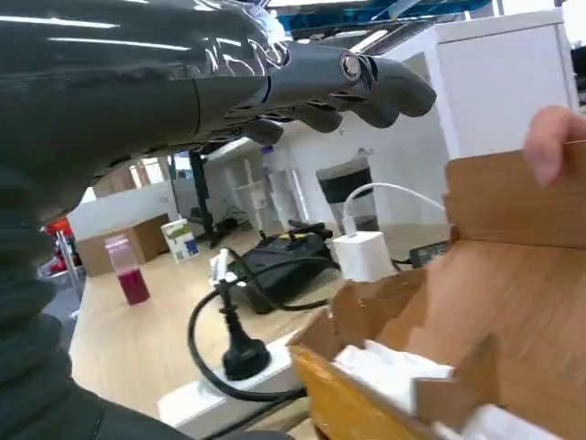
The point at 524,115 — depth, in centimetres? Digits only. 38.7
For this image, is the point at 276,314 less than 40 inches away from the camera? yep
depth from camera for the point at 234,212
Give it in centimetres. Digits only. 139.4
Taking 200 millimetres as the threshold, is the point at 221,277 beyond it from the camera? yep
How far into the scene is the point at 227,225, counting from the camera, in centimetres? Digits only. 139.0
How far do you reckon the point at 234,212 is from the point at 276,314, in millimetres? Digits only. 933
